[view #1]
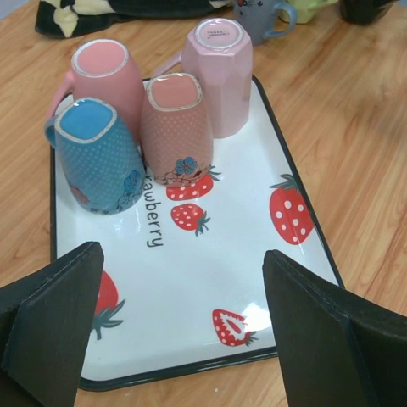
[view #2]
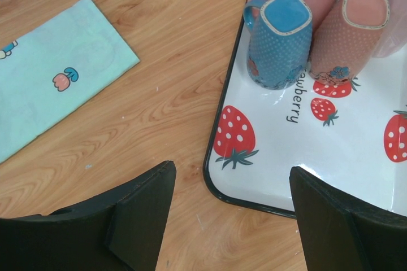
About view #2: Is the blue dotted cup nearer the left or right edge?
right

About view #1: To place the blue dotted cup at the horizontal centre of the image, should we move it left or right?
right

